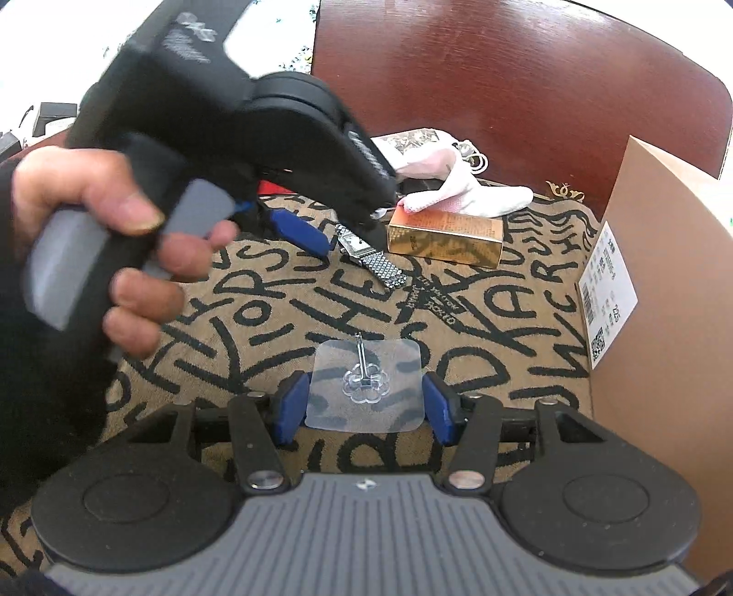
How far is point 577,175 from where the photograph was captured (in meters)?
0.30

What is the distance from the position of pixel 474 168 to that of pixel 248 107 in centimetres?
23.7

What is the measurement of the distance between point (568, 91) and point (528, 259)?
0.635 feet

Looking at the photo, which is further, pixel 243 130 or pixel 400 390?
pixel 400 390

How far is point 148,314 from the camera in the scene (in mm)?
100

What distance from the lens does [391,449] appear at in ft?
0.45

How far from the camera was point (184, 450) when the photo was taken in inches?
2.44

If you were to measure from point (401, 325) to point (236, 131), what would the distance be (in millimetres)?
134

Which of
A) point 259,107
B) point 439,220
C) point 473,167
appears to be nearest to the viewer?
point 259,107

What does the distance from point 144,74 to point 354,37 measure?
0.32 m

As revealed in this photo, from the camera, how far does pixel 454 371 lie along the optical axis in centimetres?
16.9

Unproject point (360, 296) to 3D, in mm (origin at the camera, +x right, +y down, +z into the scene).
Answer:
(-4, -1, 213)

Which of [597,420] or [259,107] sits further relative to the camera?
[597,420]

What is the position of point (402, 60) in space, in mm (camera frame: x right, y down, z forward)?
(38, -249, 294)

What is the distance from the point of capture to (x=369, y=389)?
0.529ft

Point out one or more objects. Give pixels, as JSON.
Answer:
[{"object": "clear soft-plastic adhesive hook square", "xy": [365, 385]}]

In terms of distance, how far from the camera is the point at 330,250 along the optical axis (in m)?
0.25

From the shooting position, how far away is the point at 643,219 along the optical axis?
0.13 meters
